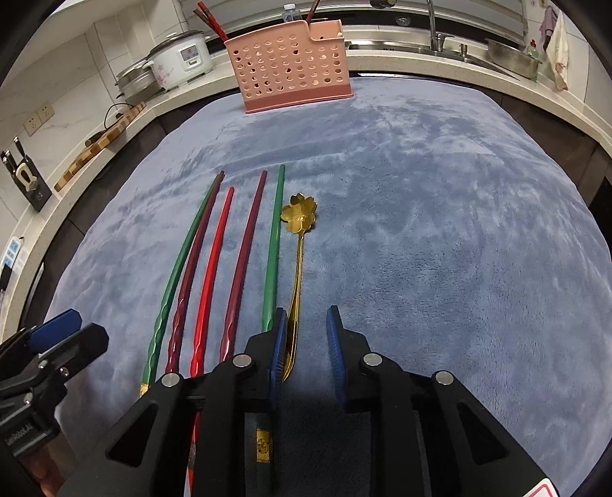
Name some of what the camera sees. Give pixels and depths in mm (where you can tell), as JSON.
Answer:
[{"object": "knife block", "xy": [27, 179]}, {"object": "gold flower-bowl spoon", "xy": [299, 244], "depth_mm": 154}]

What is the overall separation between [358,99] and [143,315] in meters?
0.376

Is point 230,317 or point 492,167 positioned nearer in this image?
point 230,317

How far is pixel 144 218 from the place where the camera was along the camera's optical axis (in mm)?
213

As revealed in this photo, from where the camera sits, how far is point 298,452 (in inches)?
3.32

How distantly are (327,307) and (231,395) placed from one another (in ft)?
0.249

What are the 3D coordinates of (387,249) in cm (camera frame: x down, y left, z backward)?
(-0.5, -4.9, -13.8)

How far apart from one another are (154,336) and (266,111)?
35.6 cm

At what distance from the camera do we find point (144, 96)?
0.691 meters

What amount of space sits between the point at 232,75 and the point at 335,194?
53.6 cm

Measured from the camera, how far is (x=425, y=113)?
23.4 centimetres

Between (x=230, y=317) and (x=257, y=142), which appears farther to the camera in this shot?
(x=257, y=142)

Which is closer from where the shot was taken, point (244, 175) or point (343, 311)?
point (343, 311)

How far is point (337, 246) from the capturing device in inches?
5.78

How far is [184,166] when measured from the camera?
263 millimetres

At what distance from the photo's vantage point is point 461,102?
25.9 cm

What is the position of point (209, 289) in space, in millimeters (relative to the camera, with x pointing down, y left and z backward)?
(22, 64, -145)

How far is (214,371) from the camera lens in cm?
6.9
